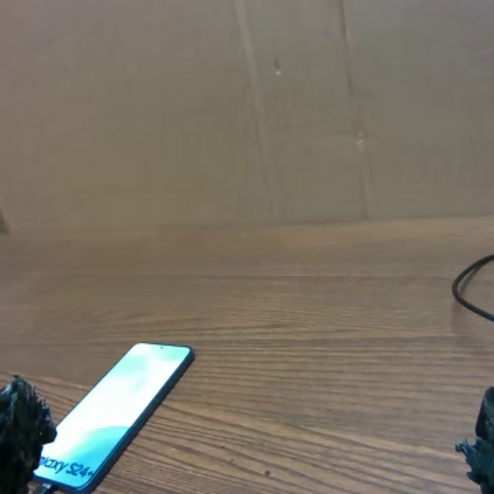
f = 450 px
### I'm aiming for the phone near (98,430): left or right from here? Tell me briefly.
Easy: left.

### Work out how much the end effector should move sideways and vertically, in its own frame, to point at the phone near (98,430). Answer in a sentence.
Move the gripper 13.6 cm to the left and 21.6 cm down.

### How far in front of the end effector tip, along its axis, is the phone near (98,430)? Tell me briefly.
About 19.2 cm along the axis.

